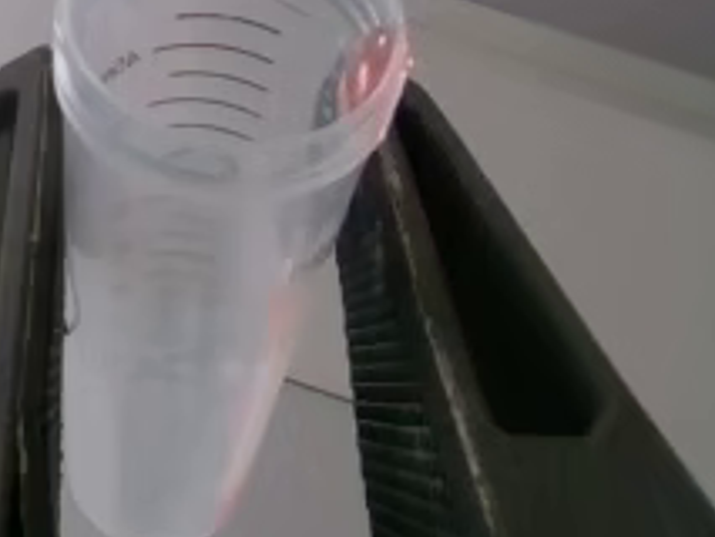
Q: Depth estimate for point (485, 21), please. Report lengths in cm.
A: Point (485, 21) sits about 84.2 centimetres away.
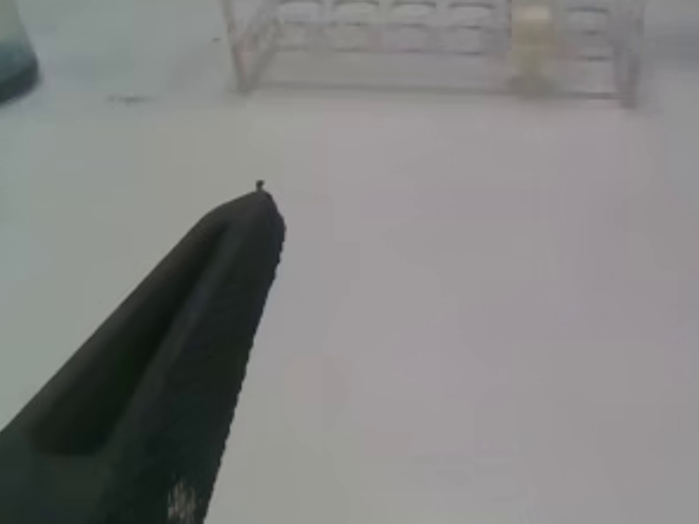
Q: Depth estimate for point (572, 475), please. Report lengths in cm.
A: Point (572, 475) sits about 25.3 centimetres away.
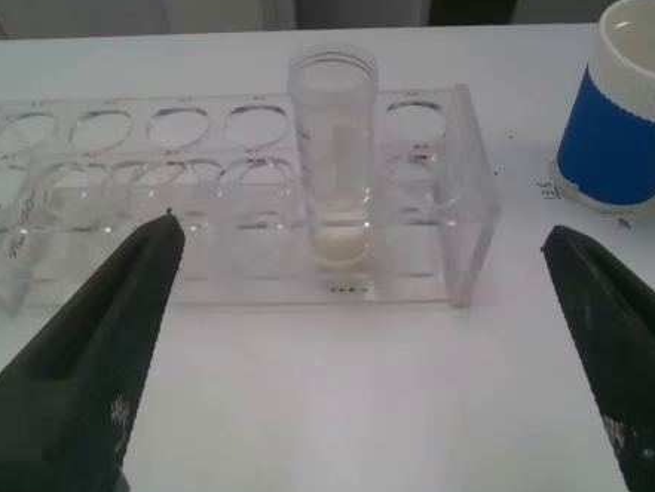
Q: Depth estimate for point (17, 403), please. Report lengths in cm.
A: Point (17, 403) sits about 7.0 centimetres away.
